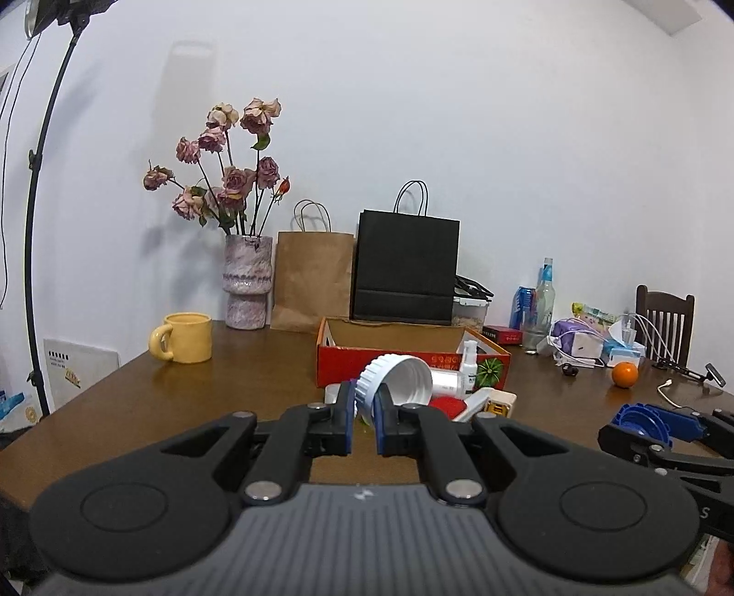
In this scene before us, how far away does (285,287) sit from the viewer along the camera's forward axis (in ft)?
2.91

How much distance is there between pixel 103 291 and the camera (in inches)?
35.04

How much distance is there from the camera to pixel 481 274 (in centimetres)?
97.8

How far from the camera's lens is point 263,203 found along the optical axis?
896 mm

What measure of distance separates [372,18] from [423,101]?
14.22 inches

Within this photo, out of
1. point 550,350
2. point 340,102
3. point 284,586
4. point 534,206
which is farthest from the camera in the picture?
point 534,206

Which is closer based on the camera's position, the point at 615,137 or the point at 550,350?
the point at 550,350

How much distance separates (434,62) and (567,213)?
0.65 m

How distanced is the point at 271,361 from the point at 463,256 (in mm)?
623

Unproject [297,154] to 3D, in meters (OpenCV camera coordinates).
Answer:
(-0.192, -0.426, 0.882)

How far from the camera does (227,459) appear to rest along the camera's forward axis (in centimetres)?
7.1

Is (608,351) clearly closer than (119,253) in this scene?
Yes

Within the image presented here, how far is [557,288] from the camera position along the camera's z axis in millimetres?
1004

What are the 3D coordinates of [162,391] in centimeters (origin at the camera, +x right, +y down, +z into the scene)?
(-30.3, 12.7, 43.4)

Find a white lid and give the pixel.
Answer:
[397,380]

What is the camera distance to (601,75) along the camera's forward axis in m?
0.88

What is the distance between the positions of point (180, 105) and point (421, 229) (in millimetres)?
838

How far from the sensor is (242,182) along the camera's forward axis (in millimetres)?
689
